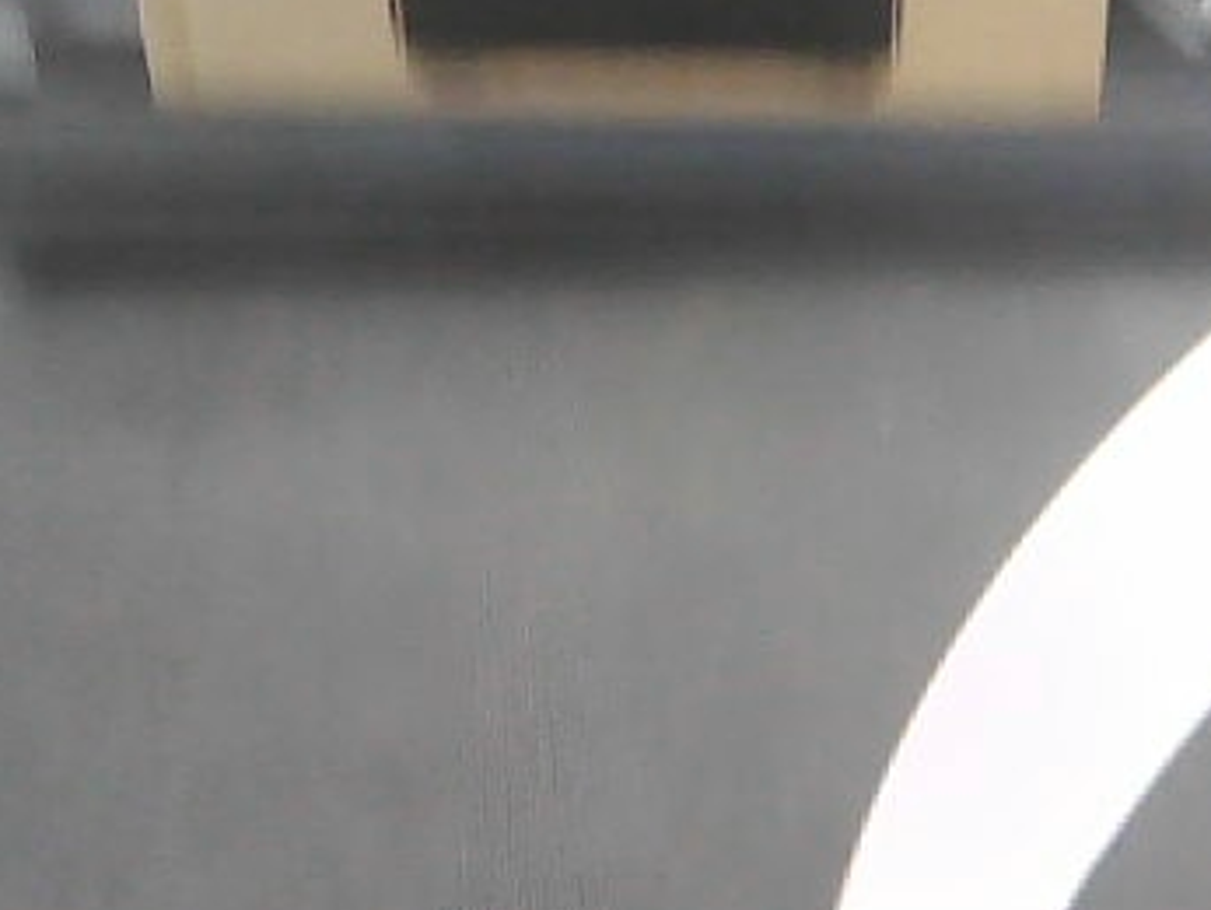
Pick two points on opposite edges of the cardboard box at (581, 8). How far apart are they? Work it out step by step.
True size ≈ 44.7 cm
Edges: (141, 8), (1104, 8)
Size in the image = 1104 − 141 = 963 px
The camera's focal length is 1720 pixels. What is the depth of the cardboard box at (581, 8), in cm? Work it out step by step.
Depth = focal length × true size / size in the image = 1720 × 44.7 / 963 = 79.8 cm
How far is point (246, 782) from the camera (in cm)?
51.9
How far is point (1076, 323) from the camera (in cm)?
83.1
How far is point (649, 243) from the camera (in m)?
0.846
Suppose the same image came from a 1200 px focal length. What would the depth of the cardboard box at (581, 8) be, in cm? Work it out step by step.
Depth = focal length × true size / size in the image = 1200 × 44.7 / 963 = 55.7 cm
